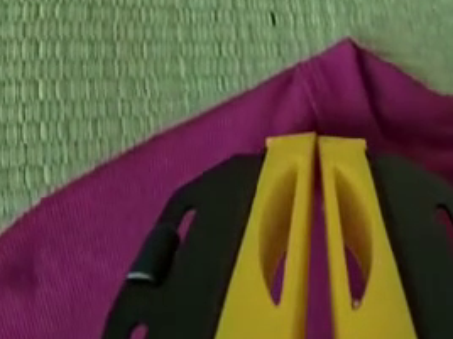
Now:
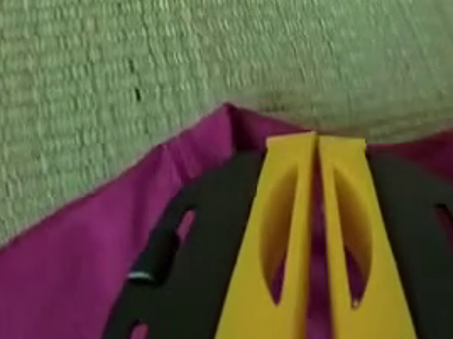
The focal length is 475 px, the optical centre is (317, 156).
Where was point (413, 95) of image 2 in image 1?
out of view
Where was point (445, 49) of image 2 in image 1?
out of view
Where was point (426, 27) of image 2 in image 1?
out of view
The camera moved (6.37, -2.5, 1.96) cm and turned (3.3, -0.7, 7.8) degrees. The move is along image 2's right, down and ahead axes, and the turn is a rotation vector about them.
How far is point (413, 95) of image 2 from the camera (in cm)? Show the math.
Match in image 1: out of view, so can't triangulate
Estimated depth ≈ 33.1 cm
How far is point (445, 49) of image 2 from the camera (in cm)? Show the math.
Match in image 1: out of view, so can't triangulate
Estimated depth ≈ 36.5 cm
